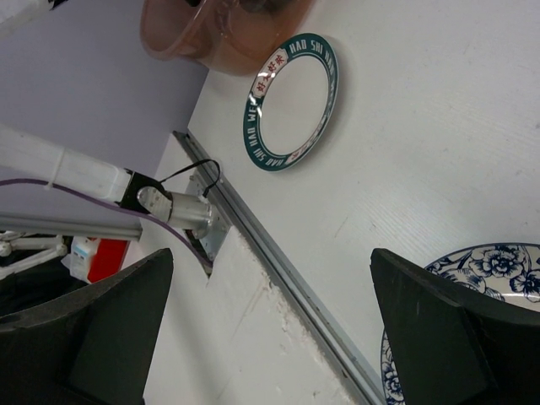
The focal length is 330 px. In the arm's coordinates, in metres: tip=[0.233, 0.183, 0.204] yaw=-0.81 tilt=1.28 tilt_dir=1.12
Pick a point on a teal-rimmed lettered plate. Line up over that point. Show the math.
Teal-rimmed lettered plate: pixel (291, 101)
Spot straight below the gripper: (456, 272)
Gap right in the image ~ -0.195 m
Gap up in the image ~ 0.260 m
Image right, in the arm's axes = (cos(yaw), sin(yaw)) = (cos(-0.81), sin(-0.81)) = (0.689, -0.724)
Image up, in the arm's axes = (-sin(yaw), cos(yaw)) = (0.724, 0.689)
Move = gap right * image right + gap up * image up = -0.195 * (0.689, -0.724) + 0.260 * (0.724, 0.689) = (0.054, 0.320) m
New position = tip + move = (0.233, 0.183) + (0.054, 0.320) = (0.287, 0.503) m
Distance to move = sqrt(0.054**2 + 0.320**2) = 0.325 m
Lined up to begin with (within 0.02 m)? 0.325 >= 0.02, so no
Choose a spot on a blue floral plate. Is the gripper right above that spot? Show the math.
Blue floral plate: pixel (498, 270)
Spot straight below the gripper: (456, 272)
Gap right in the image ~ 0.030 m
Gap up in the image ~ 0.000 m
Image right, in the arm's axes = (cos(yaw), sin(yaw)) = (cos(-0.81), sin(-0.81)) = (0.689, -0.724)
Image up, in the arm's axes = (-sin(yaw), cos(yaw)) = (0.724, 0.689)
Move = gap right * image right + gap up * image up = 0.030 * (0.689, -0.724) + 0.000 * (0.724, 0.689) = (0.021, -0.022) m
New position = tip + move = (0.233, 0.183) + (0.021, -0.022) = (0.254, 0.161) m
Distance to move = sqrt(0.021**2 + (-0.022)**2) = 0.030 m
Lined up (within 0.02 m)? 0.030 >= 0.02, so no
